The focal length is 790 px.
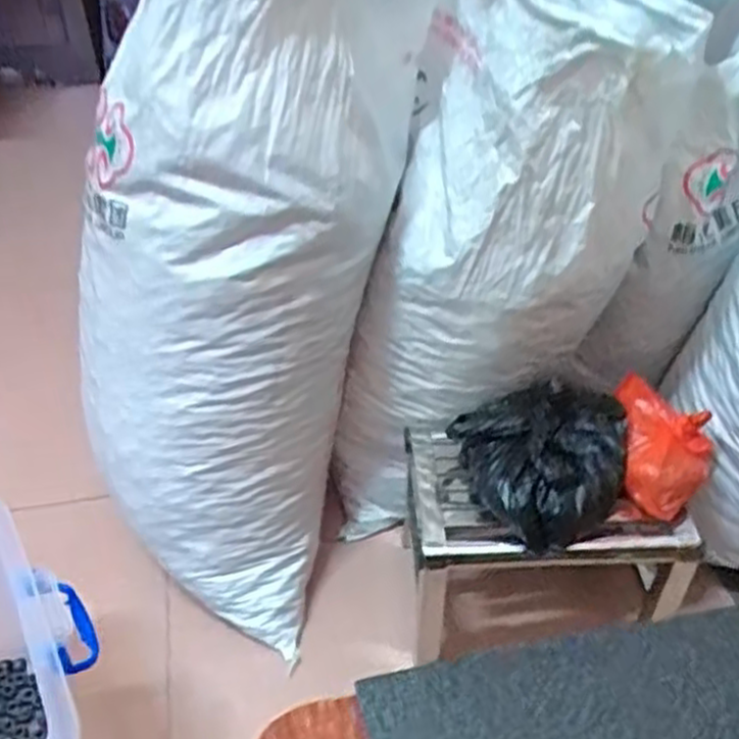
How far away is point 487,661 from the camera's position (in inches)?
13.40

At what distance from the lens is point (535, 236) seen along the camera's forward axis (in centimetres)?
76.7

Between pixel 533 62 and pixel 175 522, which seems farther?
pixel 175 522

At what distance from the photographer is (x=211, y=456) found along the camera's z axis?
2.805 ft

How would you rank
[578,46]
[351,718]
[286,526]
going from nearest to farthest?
[351,718] → [578,46] → [286,526]

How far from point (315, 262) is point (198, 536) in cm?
35.1

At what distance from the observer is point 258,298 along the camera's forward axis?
0.78 m

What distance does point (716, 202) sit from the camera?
33.89 inches

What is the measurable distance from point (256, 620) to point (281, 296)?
0.40 meters

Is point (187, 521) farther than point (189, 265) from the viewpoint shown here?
Yes

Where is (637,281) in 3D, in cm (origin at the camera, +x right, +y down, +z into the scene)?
(32.4, -10.7, 95.8)

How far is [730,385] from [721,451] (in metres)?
0.08

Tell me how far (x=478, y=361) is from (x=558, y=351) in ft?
0.32

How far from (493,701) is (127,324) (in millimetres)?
608

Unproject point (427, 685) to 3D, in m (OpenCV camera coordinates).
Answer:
(0.024, 0.131, 0.329)

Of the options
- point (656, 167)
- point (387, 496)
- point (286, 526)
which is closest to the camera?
point (656, 167)

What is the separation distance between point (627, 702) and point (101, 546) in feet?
2.76

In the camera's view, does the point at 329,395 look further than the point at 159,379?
Yes

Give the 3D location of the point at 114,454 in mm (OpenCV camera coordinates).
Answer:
(-285, 96, 886)

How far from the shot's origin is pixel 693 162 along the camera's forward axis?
0.83 metres

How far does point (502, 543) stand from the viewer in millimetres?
807

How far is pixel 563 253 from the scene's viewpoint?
30.50 inches

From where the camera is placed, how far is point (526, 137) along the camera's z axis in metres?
0.71
